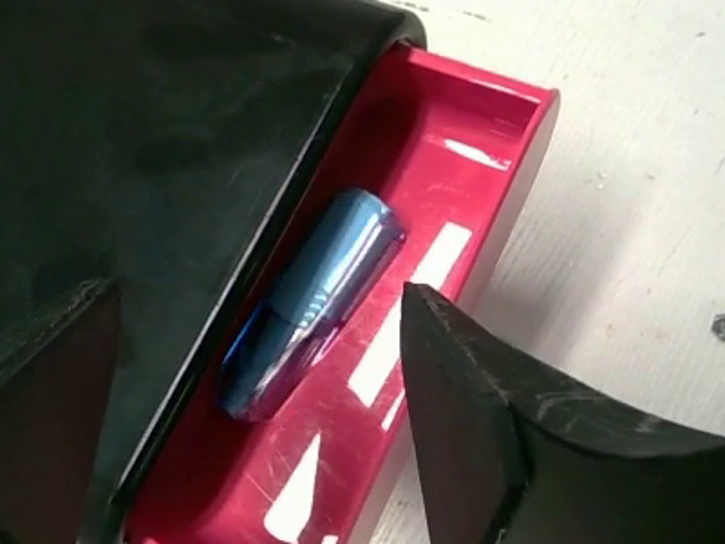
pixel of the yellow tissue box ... can't see any yellow tissue box
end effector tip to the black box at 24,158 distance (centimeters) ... 11
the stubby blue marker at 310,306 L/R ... right
